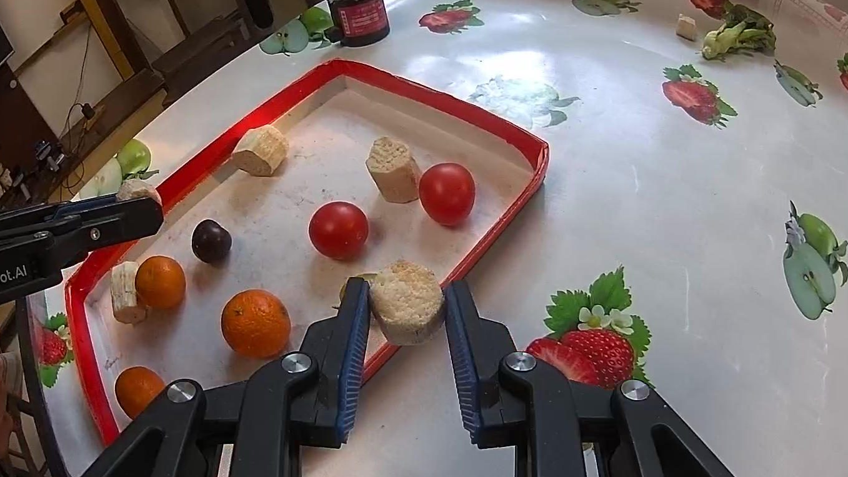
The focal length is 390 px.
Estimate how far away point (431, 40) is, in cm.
36.7
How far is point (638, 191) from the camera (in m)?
0.210
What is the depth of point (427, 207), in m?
0.210
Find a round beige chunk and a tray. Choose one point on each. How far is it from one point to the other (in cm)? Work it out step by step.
Round beige chunk: pixel (406, 294), depth ≈ 11.5 cm
Tray: pixel (344, 102), depth ≈ 31.4 cm
Difference across the image ≈ 11.7 cm
Depth difference = 31.4 - 11.5 = 19.9 cm
Straight-line distance = √(difference across the image² + depth difference²) = √(11.7² + 19.9²) = 23.1 cm
